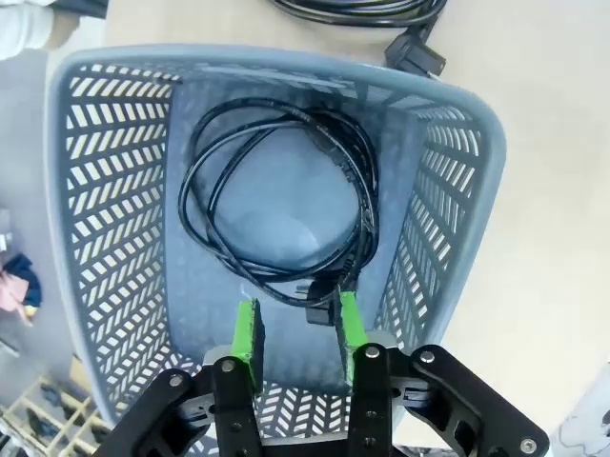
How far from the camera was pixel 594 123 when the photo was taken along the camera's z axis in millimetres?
203

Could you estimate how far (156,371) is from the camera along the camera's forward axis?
1.037 ft

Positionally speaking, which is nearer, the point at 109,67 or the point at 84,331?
the point at 109,67

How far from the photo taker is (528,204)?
240 millimetres

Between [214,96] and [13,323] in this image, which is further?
[13,323]

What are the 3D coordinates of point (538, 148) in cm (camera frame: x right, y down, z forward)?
(18.2, -6.7, 22.3)

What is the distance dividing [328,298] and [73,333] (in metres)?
0.195

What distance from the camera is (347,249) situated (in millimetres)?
269

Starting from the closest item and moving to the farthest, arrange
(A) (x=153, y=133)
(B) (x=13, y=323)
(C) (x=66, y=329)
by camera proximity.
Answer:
(A) (x=153, y=133), (C) (x=66, y=329), (B) (x=13, y=323)

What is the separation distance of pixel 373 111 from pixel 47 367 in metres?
2.951

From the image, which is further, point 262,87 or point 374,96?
point 262,87

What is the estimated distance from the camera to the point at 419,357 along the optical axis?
0.335ft

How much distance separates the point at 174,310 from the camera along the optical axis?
0.331 meters

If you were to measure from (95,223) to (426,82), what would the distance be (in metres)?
0.212

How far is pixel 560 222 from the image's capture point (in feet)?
0.784

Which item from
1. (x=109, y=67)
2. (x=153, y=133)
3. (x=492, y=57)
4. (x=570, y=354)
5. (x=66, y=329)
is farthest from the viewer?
(x=66, y=329)

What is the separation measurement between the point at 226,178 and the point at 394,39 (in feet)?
0.541

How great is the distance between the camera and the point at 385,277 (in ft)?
0.916

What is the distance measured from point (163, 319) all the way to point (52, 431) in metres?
2.605

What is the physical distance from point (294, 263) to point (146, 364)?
0.182 meters

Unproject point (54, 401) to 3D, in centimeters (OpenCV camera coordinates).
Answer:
(-194.9, 130.0, 193.8)

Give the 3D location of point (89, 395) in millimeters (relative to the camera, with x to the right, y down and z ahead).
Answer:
(-1601, 1194, 1996)

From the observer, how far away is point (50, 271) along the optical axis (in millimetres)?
1611
